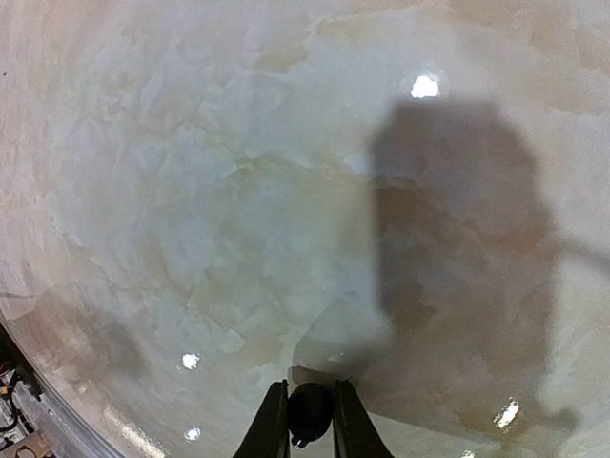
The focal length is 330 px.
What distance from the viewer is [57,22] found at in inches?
4.33

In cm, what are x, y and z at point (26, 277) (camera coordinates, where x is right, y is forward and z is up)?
(-22.4, 19.1, -4.0)

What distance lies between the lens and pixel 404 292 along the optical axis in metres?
0.08

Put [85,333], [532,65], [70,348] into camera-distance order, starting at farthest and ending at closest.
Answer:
1. [70,348]
2. [85,333]
3. [532,65]

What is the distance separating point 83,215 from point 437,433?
169mm

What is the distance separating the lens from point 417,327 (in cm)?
8.0

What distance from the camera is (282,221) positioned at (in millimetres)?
87

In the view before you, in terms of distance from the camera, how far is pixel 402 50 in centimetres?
6.4

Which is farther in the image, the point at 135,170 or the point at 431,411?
the point at 135,170

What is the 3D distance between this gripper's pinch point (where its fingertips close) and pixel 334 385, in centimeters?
0.8

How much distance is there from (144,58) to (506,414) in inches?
6.51

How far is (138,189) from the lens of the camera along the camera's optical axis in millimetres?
107

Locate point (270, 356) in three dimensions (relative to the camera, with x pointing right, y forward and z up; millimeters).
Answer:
(-12, 102, -43)

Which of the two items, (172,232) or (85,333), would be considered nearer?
(172,232)

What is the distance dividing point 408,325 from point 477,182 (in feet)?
0.13

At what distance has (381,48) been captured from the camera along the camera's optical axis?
0.217ft

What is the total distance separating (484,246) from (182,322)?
0.346 ft

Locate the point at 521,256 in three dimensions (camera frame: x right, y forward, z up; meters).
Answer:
(0.051, 0.065, -0.007)

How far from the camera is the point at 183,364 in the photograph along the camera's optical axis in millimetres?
123

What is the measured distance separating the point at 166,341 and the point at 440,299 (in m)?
0.11

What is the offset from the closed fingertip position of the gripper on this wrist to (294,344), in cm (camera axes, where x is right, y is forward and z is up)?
(-0.5, 0.3, 1.6)

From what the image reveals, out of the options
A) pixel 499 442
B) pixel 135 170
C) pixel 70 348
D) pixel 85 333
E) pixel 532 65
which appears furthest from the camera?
pixel 70 348

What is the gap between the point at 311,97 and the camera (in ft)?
0.25

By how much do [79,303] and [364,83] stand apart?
0.18 meters

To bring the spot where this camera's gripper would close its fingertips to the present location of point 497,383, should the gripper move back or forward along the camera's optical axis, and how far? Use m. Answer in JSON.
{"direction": "back", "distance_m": 0.019}

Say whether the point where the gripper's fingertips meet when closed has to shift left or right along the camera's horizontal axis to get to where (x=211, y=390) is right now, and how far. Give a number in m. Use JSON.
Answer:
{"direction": "left", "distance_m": 0.041}

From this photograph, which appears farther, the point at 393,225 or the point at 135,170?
the point at 135,170
